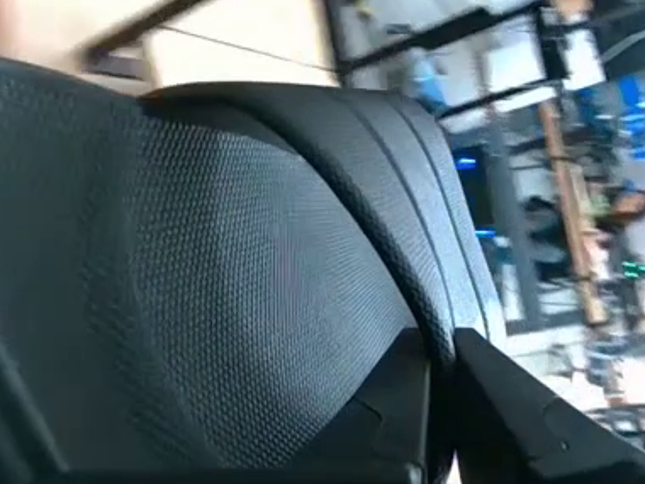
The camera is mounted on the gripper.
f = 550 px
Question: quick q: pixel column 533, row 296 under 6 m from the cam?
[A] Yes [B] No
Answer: A

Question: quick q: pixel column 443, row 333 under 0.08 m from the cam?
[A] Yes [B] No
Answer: B

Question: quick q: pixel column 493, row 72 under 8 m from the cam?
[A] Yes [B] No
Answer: A

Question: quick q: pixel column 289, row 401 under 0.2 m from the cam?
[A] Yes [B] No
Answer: A

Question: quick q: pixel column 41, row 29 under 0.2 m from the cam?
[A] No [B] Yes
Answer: A

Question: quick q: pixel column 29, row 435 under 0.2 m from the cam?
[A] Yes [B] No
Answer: A

